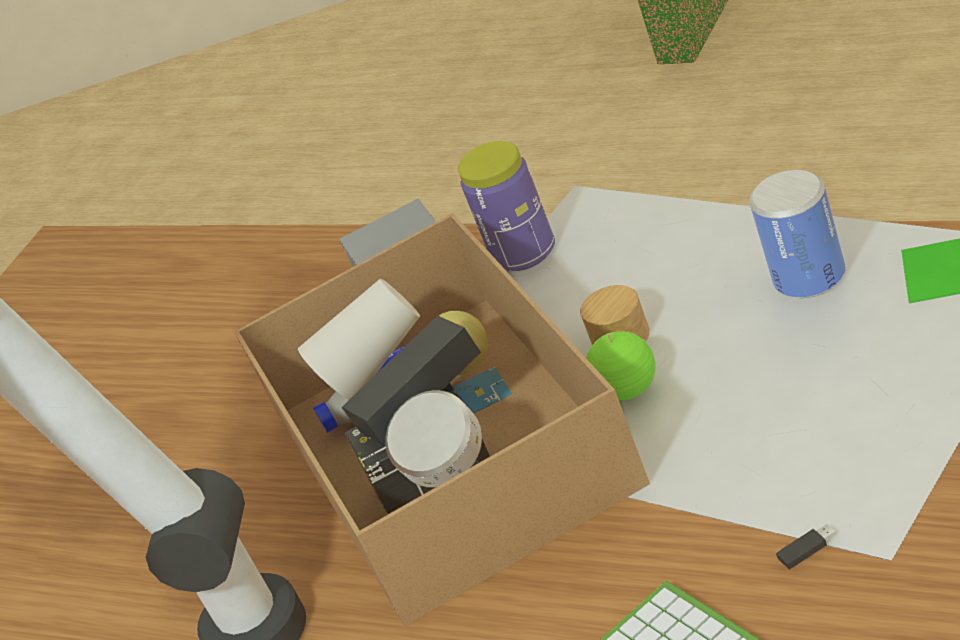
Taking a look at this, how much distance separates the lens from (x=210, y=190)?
12.460 feet

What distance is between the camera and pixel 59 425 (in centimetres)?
149.1

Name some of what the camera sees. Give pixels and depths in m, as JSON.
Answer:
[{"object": "can", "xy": [433, 438], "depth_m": 1.641}, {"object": "block", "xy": [411, 375], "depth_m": 1.692}]

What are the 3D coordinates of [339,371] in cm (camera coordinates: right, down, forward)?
(-13.8, 5.1, 177.6)

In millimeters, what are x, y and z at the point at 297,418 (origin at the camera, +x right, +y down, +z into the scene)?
(-193, 104, 1912)

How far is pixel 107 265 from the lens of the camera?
7.523 feet

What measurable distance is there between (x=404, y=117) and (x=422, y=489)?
2130 mm

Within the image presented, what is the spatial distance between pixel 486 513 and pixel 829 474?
306 millimetres

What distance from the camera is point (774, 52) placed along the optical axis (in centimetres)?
349.4

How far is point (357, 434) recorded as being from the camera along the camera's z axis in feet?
5.67

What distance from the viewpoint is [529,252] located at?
77.57 inches

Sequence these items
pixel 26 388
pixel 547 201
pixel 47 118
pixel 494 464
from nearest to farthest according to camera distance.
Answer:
pixel 26 388, pixel 494 464, pixel 547 201, pixel 47 118

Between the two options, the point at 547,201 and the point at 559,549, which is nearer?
the point at 559,549

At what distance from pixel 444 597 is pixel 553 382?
286mm

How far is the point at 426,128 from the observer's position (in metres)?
3.70

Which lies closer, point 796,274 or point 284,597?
point 284,597

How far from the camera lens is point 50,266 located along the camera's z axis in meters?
2.34

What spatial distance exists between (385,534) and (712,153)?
1868 millimetres
